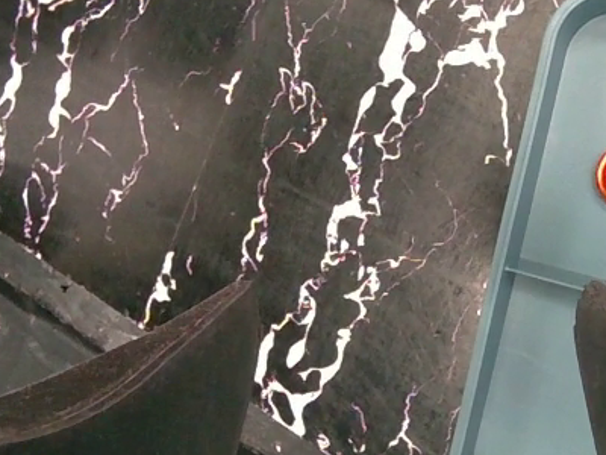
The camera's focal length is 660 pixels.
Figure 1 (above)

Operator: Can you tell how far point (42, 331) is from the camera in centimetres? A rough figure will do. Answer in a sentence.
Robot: Point (42, 331) sits about 39 cm away.
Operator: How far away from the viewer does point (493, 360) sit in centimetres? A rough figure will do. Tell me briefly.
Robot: 26 cm or so.
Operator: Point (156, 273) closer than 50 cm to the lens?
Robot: Yep
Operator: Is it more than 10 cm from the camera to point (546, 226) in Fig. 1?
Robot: Yep
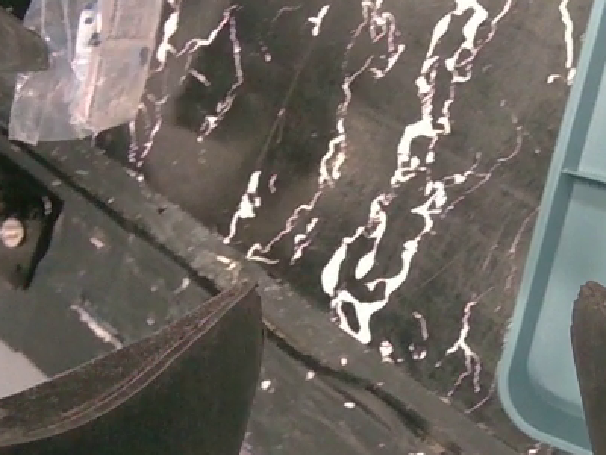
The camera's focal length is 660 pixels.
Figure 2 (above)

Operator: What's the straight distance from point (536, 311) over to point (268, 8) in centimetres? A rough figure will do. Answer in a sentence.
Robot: I get 21 cm.
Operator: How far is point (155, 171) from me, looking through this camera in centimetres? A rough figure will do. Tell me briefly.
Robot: 41 cm or so.
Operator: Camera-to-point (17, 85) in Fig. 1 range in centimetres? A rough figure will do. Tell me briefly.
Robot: Roughly 38 cm.
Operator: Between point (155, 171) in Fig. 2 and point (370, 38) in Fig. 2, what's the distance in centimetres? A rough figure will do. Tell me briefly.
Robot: approx 16 cm
